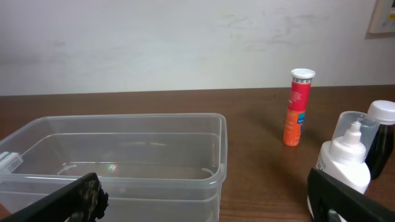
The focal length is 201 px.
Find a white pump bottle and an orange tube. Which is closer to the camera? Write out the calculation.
White pump bottle: at (345, 161), depth ≈ 19.2 cm
Orange tube: at (297, 106), depth ≈ 33.0 cm
Compare the depths: 19.2 < 33.0
Closer: white pump bottle
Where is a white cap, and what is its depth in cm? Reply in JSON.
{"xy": [383, 111], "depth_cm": 24.4}
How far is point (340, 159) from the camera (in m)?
0.20
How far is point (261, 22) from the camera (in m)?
0.54
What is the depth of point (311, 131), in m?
0.40
